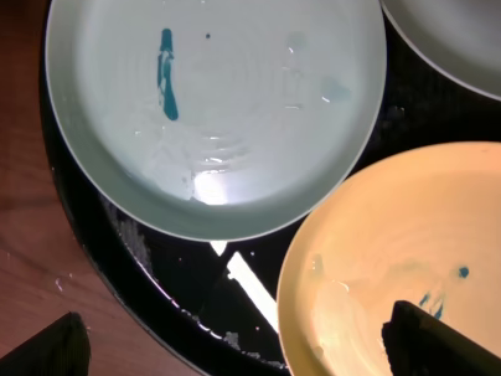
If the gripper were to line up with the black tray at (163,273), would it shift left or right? left
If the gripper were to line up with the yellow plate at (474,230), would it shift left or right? right
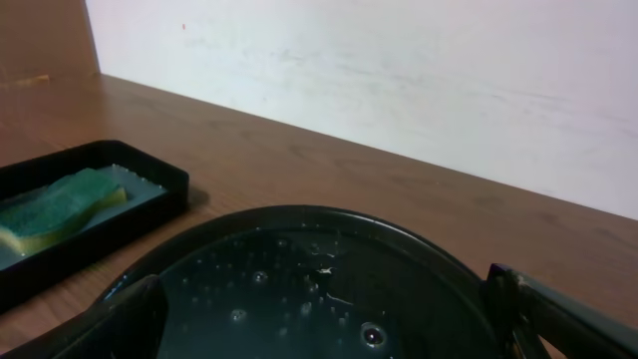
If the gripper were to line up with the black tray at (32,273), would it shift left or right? left
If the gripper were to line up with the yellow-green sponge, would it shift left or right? left
